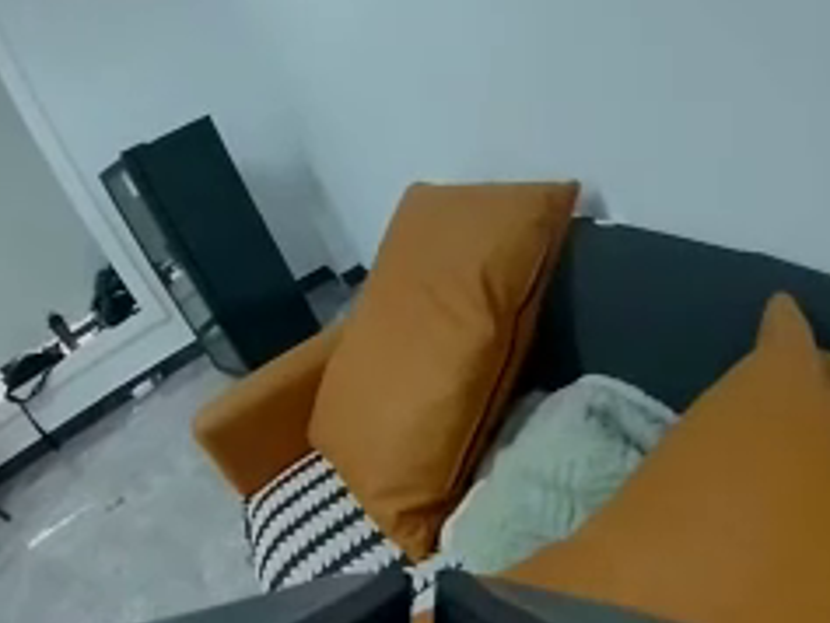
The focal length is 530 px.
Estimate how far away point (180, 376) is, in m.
2.634
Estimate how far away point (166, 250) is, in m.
1.943
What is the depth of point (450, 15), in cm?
73.4
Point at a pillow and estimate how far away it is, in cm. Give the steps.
Pixel: (429, 355)
Edges: (364, 508), (498, 188)
Size in pixels = sqrt((498 - 364)^2 + (508 - 188)^2) = 347 px
Actual size ≈ 47.9 cm
Depth = focal length * actual size / size in pixels = 530 * 47.9 / 347 = 73.2 cm
